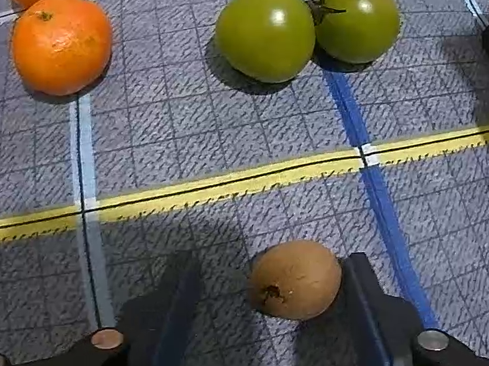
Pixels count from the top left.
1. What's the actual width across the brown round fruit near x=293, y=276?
2.6 centimeters
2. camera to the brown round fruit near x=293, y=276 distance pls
10.8 centimeters
